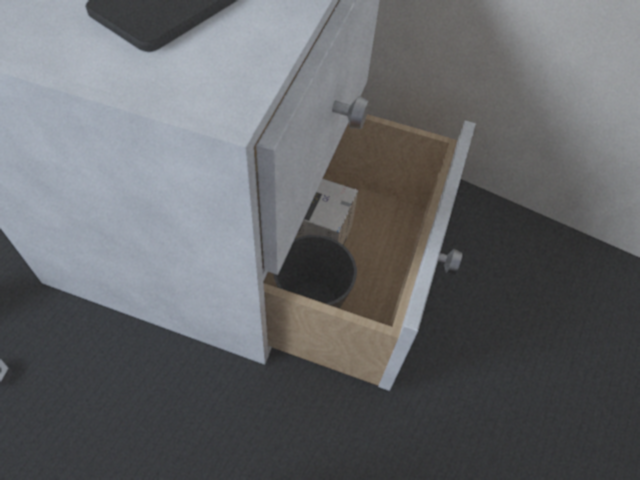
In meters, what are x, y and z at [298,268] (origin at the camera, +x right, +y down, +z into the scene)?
(-0.024, 0.032, 0.630)

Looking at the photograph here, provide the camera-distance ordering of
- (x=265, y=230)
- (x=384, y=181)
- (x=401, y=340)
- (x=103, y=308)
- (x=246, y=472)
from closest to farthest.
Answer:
(x=265, y=230) < (x=401, y=340) < (x=246, y=472) < (x=103, y=308) < (x=384, y=181)

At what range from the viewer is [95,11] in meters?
0.375

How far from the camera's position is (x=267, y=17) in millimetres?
394

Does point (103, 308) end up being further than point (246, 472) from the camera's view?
Yes

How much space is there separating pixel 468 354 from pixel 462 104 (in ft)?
0.987

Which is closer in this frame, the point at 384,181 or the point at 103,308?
the point at 103,308

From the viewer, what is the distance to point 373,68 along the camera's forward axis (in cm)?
71.2

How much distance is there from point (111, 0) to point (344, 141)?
13.71 inches

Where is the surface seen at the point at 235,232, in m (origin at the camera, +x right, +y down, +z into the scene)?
(-0.062, -0.005, 0.407)

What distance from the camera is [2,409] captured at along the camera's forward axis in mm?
574

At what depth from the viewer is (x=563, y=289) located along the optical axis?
687mm

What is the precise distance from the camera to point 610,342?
0.651 m

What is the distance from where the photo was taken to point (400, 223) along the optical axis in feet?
2.341

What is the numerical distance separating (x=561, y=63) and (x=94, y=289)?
555mm

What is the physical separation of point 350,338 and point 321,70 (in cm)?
25.3

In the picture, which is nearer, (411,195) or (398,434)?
(398,434)

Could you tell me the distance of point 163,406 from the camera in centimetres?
58.4

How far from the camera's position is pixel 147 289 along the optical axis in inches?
21.94

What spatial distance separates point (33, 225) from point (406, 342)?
1.195 ft

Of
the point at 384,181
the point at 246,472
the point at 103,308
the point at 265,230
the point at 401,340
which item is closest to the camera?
the point at 265,230

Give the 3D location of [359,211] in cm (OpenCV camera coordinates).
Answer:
(5.1, -3.7, 72.1)

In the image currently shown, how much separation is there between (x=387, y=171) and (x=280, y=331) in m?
0.252
